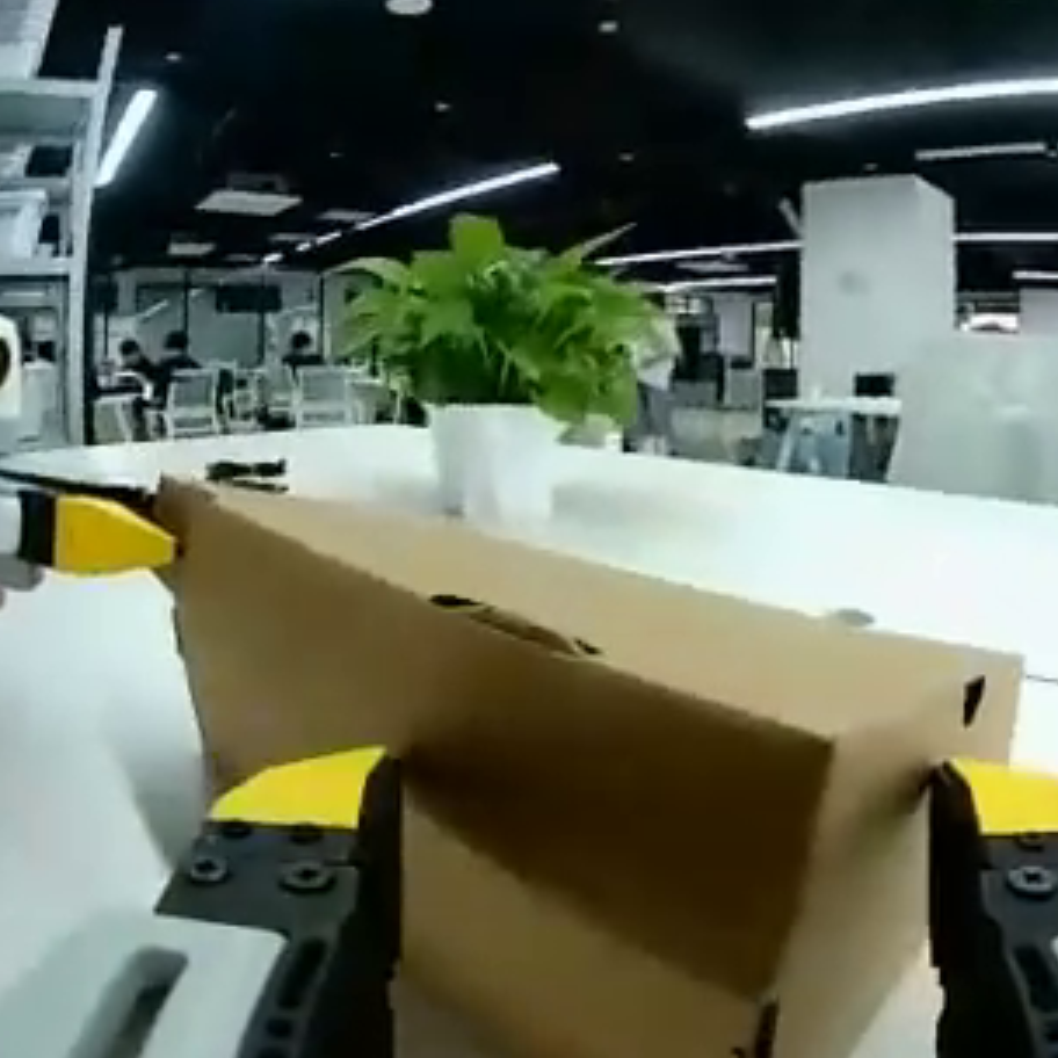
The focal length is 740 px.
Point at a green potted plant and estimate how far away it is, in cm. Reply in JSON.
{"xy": [499, 335], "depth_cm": 74.5}
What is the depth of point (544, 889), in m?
0.110
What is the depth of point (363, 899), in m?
0.073
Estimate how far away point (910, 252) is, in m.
5.245
